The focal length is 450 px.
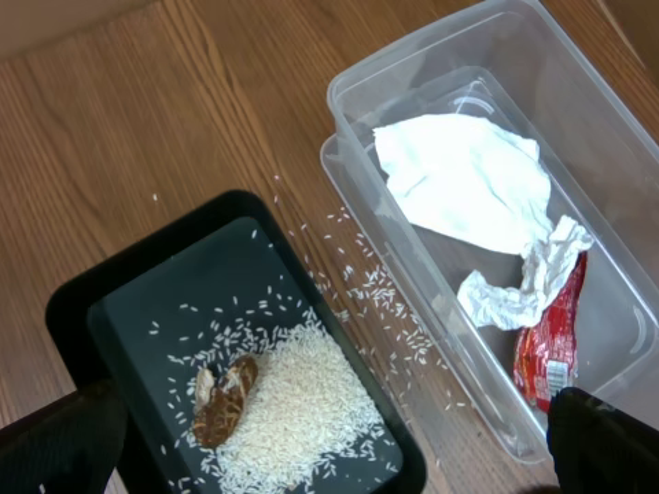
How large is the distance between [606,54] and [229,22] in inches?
15.46

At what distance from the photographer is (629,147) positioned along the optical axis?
1.125 ft

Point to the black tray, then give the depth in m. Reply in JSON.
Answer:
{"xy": [133, 330], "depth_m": 0.373}

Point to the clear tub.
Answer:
(352, 102)

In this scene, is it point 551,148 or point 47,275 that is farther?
point 551,148

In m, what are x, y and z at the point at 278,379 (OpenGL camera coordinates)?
(-0.041, -0.107, -0.361)

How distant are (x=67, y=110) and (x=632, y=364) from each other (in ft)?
1.840

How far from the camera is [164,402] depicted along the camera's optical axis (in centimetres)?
35.9

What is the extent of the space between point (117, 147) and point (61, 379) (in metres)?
0.208

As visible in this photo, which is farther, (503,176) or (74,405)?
(503,176)

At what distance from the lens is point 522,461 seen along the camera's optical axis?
35.1cm

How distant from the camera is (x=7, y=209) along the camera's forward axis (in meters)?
0.401

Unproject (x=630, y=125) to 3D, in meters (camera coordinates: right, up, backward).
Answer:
(0.232, 0.093, -0.334)

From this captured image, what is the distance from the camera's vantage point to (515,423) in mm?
326

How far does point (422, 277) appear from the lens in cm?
35.9

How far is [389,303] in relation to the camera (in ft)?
1.259

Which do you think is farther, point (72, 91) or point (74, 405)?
point (72, 91)

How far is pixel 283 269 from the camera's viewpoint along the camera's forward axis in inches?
15.23

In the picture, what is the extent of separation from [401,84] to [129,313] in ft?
0.974
